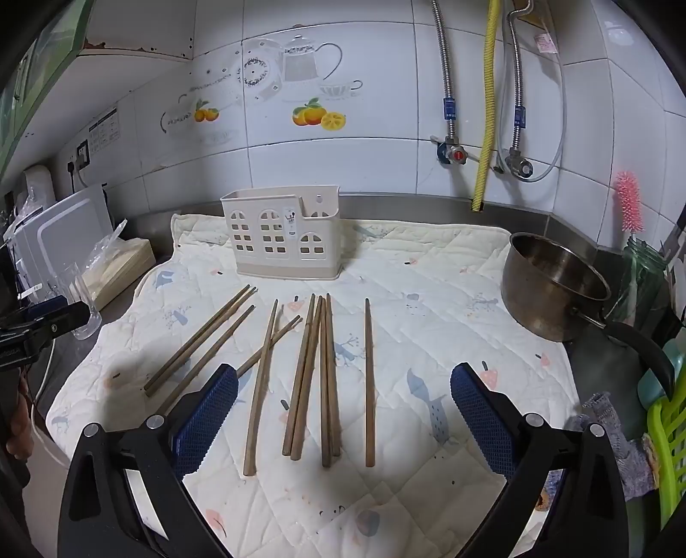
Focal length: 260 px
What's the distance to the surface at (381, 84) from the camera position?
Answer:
Around 35.9 cm.
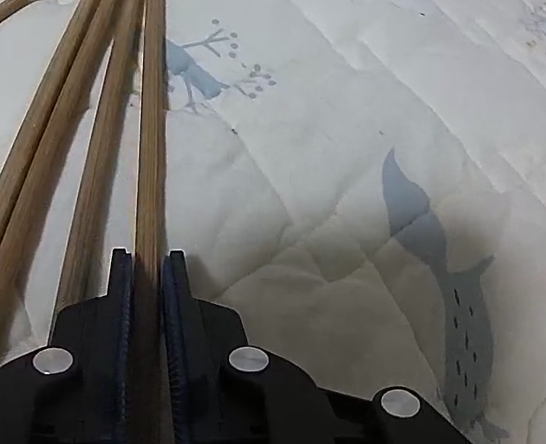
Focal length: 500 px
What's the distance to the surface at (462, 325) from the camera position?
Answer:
Around 13.6 cm.
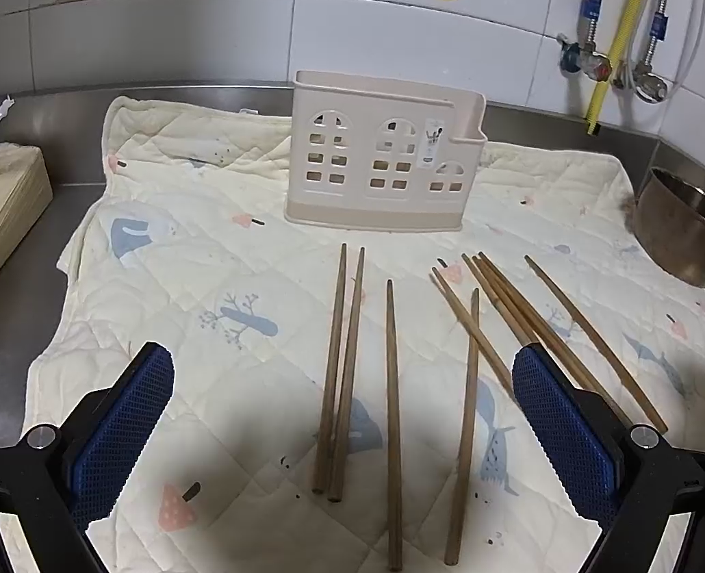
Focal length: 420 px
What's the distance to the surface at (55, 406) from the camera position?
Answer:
Around 21.4 cm.
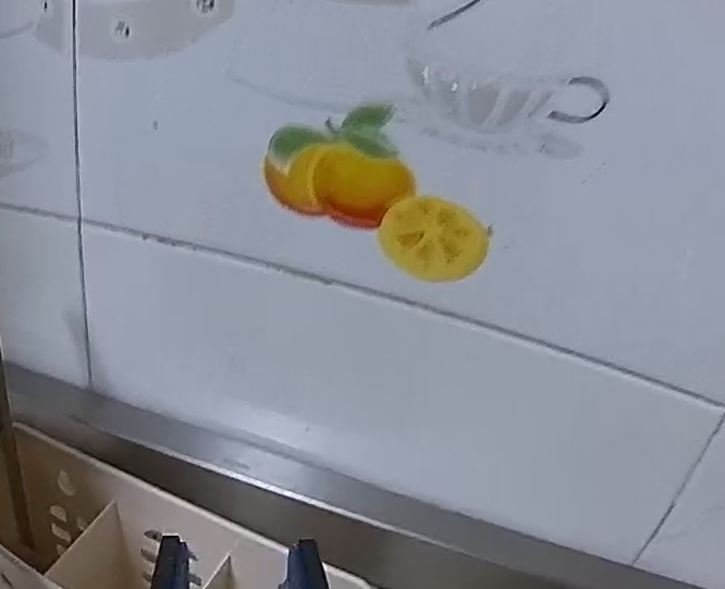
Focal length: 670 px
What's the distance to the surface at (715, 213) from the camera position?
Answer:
Around 24.2 cm.
